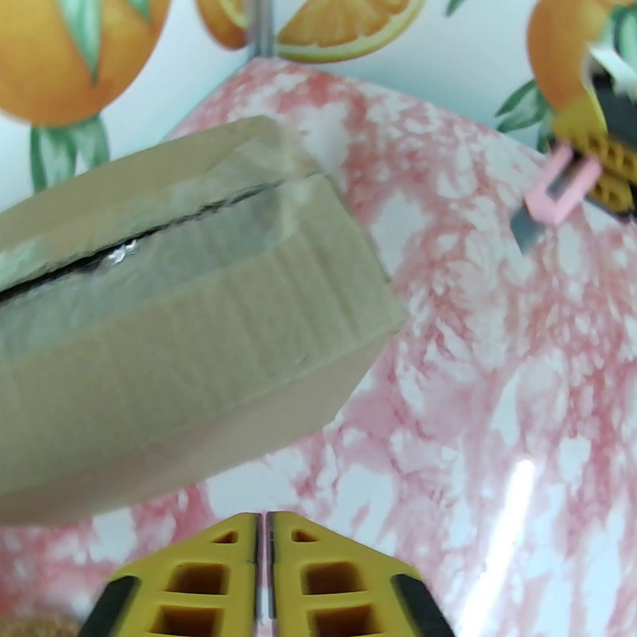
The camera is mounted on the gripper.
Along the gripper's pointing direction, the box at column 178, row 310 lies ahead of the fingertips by 7 cm.
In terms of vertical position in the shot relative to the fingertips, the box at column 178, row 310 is further up.
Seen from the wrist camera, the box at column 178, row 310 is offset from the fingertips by 2 cm to the left.
